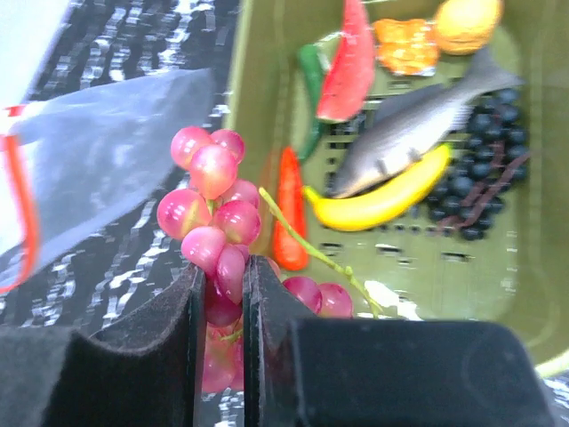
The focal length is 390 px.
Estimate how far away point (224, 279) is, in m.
0.123
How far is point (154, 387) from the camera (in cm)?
5.1
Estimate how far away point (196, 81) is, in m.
0.536
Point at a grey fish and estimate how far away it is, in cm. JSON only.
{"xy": [420, 115], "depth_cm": 39.2}
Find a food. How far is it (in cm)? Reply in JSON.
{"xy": [467, 18], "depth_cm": 37.2}
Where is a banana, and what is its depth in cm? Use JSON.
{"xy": [355, 213], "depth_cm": 39.3}
